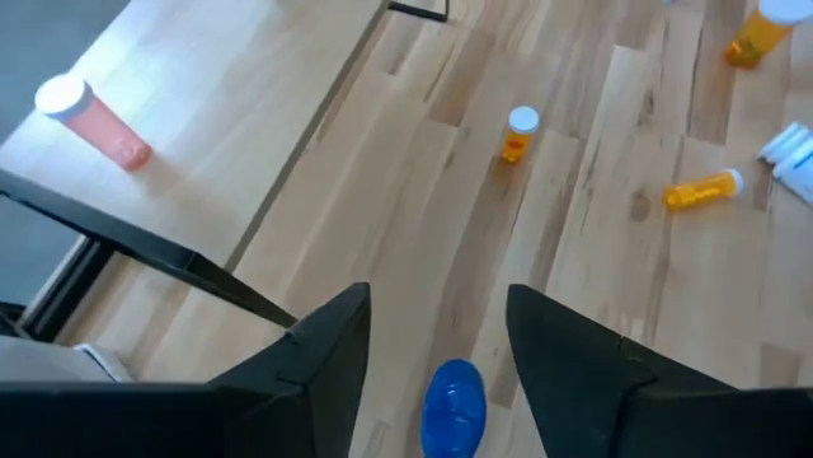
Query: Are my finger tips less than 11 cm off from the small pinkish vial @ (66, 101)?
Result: No
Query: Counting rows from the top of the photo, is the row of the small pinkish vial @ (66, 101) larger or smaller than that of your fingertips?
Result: Smaller
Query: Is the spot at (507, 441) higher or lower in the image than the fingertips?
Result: Lower
